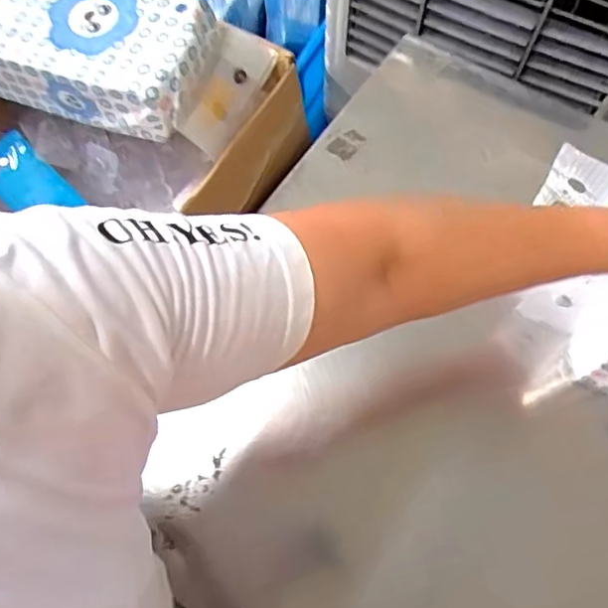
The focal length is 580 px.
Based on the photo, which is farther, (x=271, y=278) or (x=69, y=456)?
(x=271, y=278)

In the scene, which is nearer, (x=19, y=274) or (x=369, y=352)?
(x=19, y=274)

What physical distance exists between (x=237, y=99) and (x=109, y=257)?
19.40 inches

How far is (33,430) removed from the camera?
210mm

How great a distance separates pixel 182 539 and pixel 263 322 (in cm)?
38.3

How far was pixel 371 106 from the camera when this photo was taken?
746 millimetres

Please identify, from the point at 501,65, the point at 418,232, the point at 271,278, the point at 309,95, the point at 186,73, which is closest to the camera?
the point at 271,278

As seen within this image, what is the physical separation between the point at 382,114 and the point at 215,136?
0.230 meters

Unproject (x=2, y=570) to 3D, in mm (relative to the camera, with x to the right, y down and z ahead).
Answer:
(-106, 92, 210)

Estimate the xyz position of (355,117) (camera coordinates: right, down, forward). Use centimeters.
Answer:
(6.6, -24.3, 74.3)

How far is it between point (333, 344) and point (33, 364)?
201 millimetres

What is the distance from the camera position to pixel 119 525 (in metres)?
0.260

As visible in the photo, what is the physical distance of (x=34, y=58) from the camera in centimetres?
59.0

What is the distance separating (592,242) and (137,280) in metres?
0.307

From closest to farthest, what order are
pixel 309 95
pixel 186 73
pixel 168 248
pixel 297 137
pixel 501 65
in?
pixel 168 248 < pixel 186 73 < pixel 297 137 < pixel 501 65 < pixel 309 95

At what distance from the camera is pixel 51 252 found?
0.715 feet

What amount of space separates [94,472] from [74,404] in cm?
3.6

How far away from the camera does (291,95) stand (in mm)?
677

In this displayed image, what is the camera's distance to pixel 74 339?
8.39 inches

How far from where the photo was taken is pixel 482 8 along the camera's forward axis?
2.970 feet

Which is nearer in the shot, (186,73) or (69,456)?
(69,456)

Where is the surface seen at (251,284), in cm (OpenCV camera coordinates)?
(-2.6, -1.0, 28.4)

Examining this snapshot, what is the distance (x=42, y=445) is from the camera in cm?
21.5
